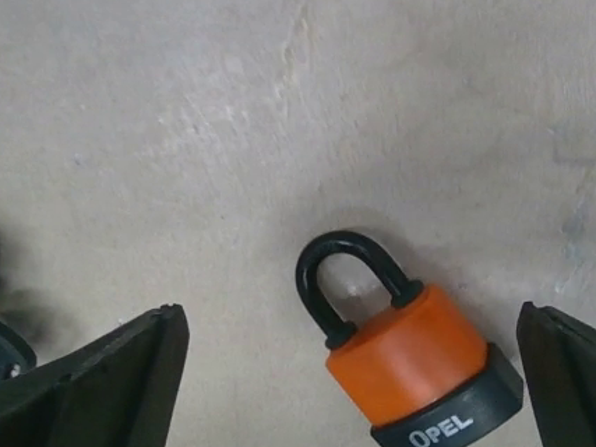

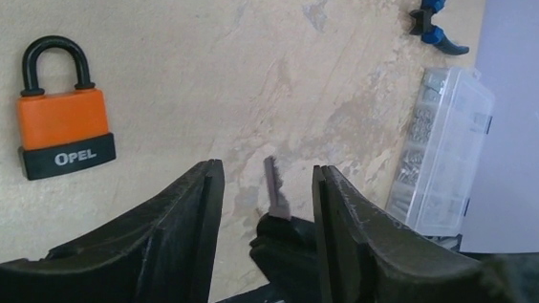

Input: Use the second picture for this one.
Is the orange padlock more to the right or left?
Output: left
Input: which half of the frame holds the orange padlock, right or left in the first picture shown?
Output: right
